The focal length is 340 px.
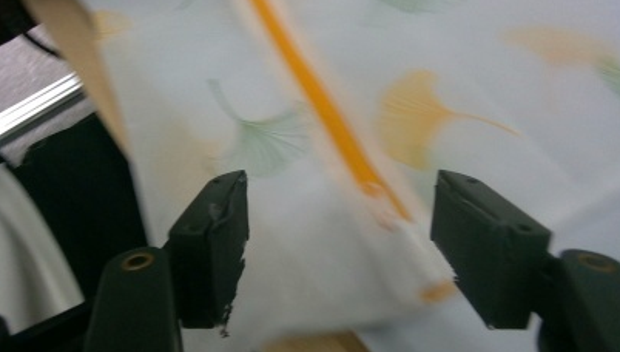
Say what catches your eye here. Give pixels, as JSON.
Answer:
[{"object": "cloth", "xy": [463, 76]}]

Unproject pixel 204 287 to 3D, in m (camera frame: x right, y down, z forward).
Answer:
(-0.023, 0.024, 0.073)

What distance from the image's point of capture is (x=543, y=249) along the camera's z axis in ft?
0.219

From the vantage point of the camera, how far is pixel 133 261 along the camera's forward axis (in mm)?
69

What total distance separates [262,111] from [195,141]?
0.044 meters

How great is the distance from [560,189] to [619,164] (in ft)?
0.117

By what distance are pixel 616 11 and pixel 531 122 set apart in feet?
0.337

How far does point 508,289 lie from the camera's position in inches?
2.80

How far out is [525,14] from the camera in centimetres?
21.6

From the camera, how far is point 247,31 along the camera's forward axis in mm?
225

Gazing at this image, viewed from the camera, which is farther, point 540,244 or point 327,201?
point 327,201

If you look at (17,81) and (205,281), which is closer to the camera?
(205,281)

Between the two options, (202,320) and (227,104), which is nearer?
(202,320)

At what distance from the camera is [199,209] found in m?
0.080

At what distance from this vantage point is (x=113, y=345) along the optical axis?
0.165ft

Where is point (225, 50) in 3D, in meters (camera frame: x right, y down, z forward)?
(-0.055, -0.083, 0.221)

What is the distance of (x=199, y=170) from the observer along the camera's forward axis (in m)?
0.196
